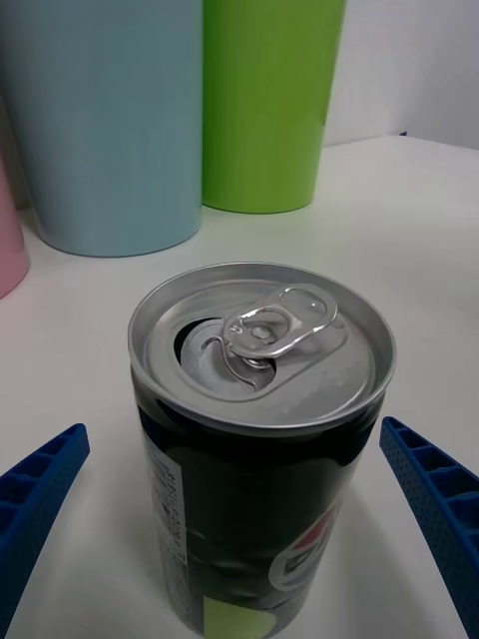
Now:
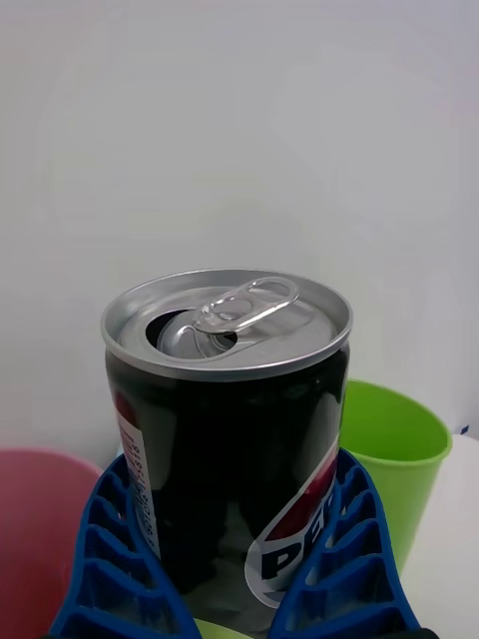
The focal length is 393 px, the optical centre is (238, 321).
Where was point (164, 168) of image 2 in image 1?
out of view
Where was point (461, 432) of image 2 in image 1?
[399, 135]
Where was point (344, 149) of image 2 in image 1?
out of view
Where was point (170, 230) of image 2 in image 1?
out of view
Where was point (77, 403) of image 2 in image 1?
out of view
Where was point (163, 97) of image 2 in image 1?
out of view
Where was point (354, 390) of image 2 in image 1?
out of view
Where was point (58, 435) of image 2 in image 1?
out of view
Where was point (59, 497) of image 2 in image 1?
out of view
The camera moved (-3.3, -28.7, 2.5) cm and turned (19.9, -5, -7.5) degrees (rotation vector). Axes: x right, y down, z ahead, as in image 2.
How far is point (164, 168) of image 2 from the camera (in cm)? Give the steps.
Match in image 1: out of view, so can't triangulate
Depth by eye ≈ 30.1 cm
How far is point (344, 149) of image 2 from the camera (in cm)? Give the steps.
Match in image 1: out of view, so can't triangulate
Depth by eye ≈ 39.5 cm
